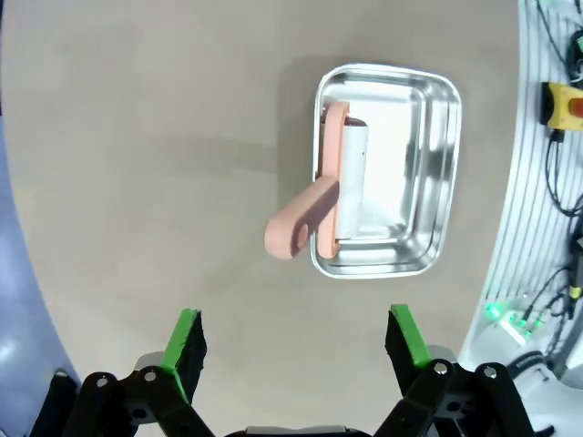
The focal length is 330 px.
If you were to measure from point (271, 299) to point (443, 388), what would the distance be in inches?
11.58

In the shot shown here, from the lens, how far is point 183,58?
268 mm

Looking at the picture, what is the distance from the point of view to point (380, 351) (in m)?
0.413

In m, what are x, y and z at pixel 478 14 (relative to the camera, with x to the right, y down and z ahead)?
(0.200, -0.223, 0.260)

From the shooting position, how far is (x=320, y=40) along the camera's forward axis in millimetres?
270

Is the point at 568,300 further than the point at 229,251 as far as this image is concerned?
Yes

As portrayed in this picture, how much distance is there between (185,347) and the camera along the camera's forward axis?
0.359 feet

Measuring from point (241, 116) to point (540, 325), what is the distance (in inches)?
28.05

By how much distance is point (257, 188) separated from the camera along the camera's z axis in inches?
12.58

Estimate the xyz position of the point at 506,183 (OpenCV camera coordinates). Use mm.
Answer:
(258, -48, 335)

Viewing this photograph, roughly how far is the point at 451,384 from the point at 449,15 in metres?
0.334

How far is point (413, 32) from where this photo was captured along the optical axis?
0.269 m

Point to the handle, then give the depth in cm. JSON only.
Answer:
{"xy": [306, 218], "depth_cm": 18.2}

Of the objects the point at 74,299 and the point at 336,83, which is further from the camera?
the point at 74,299

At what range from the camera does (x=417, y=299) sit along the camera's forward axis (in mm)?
385

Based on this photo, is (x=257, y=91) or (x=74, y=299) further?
(x=74, y=299)

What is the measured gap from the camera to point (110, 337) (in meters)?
0.378

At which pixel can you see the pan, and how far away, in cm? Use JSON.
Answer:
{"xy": [437, 172], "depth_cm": 29.2}

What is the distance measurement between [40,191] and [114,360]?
25.0 cm
